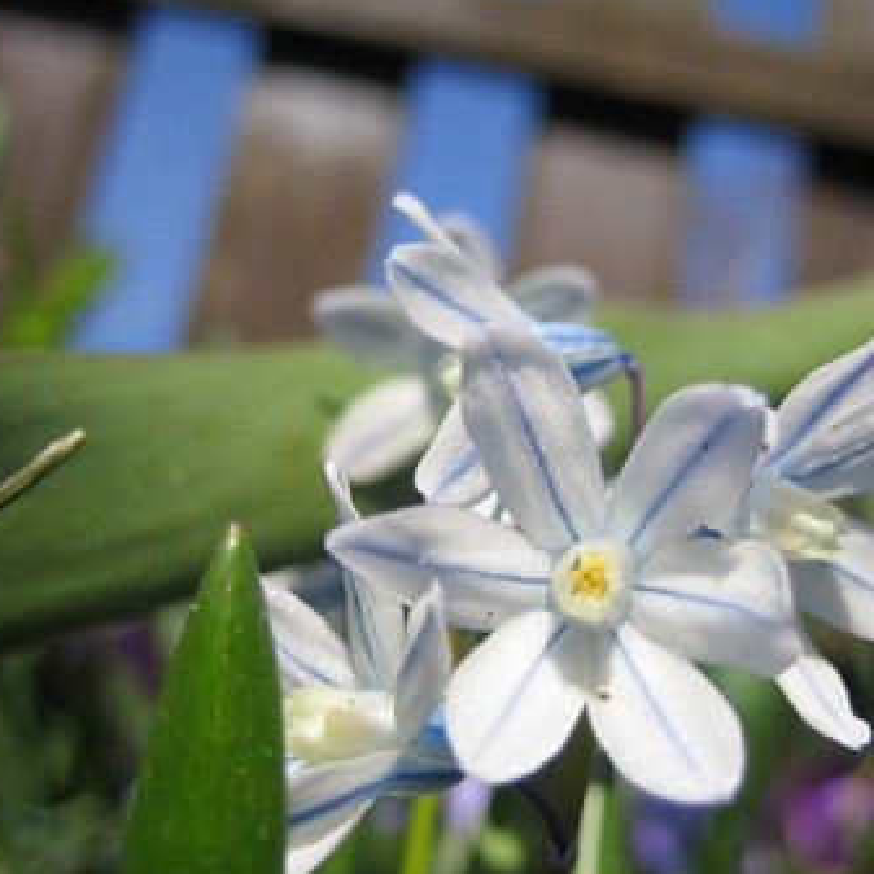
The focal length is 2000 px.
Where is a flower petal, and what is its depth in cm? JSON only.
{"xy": [532, 437], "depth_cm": 15.1}
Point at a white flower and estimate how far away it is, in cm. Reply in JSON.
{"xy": [592, 577], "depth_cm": 15.2}
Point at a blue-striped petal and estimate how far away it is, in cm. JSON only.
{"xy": [449, 561], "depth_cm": 14.6}
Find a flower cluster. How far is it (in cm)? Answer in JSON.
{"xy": [584, 545], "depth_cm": 15.3}
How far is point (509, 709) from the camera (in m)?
0.14
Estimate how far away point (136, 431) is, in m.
0.19
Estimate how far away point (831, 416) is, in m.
0.16
